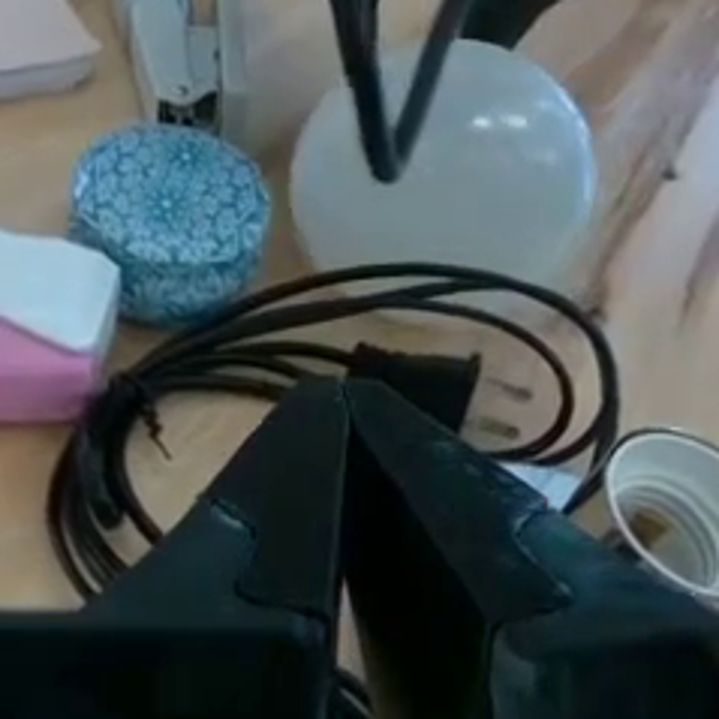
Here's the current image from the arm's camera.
in this photo, which way does the lightbulb at [446, 157] have to slide to end up at the blue round tin at [172, 218]: right or left?
Answer:
left
Is the blue round tin at [172, 218] narrow enough relative to a 2.4 centimeters gripper opening?
Answer:
No
